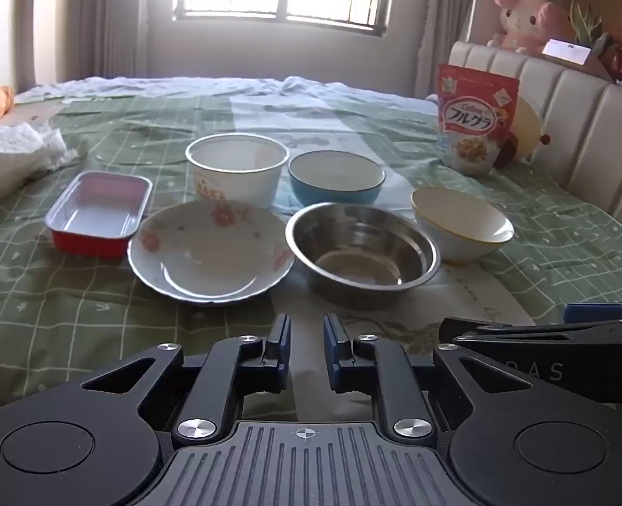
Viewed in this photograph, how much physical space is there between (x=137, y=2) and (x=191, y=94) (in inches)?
52.86

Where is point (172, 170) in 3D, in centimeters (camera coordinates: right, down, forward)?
(-24.3, -14.3, 60.2)

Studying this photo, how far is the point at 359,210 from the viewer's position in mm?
469

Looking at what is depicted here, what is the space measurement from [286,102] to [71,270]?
2.901 ft

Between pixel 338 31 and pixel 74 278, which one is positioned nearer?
pixel 74 278

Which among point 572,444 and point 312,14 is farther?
point 312,14

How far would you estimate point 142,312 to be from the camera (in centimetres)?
33.0

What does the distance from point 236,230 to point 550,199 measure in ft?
2.41

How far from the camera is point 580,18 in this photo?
83.8 centimetres

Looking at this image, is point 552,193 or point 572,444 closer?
point 572,444

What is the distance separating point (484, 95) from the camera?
727 mm

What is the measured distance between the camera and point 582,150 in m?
0.77

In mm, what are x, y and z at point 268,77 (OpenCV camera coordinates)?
(-281, -1151, 2214)

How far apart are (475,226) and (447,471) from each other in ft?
1.70

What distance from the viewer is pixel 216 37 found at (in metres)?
2.02

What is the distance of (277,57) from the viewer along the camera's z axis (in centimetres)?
214.9

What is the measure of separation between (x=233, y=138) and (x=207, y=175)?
0.441 ft

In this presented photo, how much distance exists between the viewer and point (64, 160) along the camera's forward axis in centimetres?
56.5

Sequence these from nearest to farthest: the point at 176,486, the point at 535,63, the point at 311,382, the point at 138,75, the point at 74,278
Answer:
the point at 176,486 → the point at 311,382 → the point at 74,278 → the point at 535,63 → the point at 138,75

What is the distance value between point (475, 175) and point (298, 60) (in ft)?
5.98

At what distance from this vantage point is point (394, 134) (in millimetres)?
946

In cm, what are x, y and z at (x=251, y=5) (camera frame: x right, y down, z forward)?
(-38.7, -163.1, 200.2)

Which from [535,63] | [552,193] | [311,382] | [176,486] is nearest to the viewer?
[176,486]
